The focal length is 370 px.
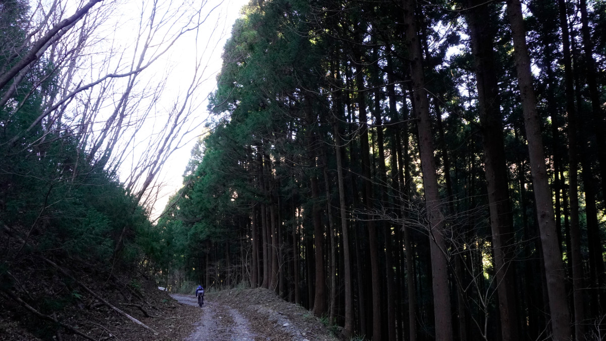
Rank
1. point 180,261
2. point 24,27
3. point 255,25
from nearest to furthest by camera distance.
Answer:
point 24,27
point 255,25
point 180,261

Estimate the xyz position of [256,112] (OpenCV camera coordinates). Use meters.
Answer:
(-1.97, -2.46, 15.90)

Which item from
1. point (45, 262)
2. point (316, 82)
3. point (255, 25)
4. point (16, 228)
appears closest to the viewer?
point (16, 228)

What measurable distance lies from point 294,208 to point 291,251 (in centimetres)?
564

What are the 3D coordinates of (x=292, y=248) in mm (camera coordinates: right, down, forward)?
(-688, 5202, 24766)

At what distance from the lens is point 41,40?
4.86 metres

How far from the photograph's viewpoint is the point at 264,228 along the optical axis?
22.4 meters

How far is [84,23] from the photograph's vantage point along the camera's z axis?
6.29m

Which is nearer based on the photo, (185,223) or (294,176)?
(294,176)

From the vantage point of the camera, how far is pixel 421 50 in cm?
1091

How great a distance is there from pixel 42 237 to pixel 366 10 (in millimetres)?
8384

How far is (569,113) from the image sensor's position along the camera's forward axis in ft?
32.0

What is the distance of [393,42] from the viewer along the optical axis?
8352mm

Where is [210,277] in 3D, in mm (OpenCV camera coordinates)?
(-10450, 12082, 42250)

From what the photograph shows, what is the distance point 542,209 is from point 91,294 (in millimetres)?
10977

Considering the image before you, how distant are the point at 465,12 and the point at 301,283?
26790 mm

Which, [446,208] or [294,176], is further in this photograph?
[294,176]

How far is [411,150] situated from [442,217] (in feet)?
38.2

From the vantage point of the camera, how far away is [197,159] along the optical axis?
30281 mm

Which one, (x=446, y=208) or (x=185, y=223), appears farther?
(x=185, y=223)

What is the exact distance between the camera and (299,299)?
20031mm

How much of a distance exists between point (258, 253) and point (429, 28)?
18708 millimetres

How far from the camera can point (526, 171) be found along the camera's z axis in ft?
52.2
